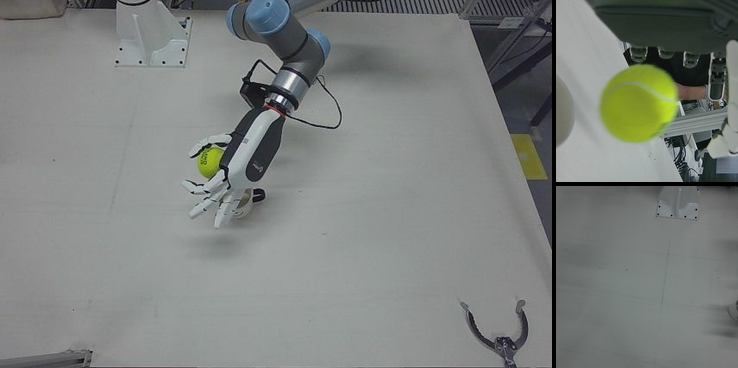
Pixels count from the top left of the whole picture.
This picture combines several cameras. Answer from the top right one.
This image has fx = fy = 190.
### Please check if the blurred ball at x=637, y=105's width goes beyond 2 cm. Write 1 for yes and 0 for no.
1

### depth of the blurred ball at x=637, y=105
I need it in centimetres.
From the viewpoint of this photo, the blurred ball at x=637, y=105 is 13.1 cm away.

